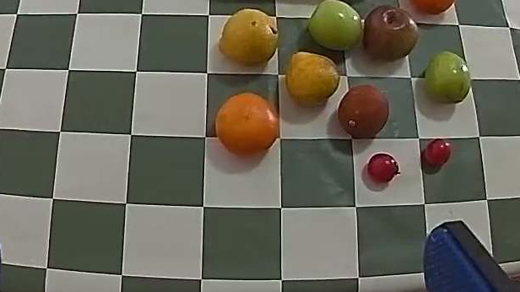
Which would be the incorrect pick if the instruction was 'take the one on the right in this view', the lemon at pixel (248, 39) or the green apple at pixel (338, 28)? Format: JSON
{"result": "the lemon"}
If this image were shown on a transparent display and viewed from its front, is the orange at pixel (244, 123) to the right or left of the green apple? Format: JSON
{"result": "left"}
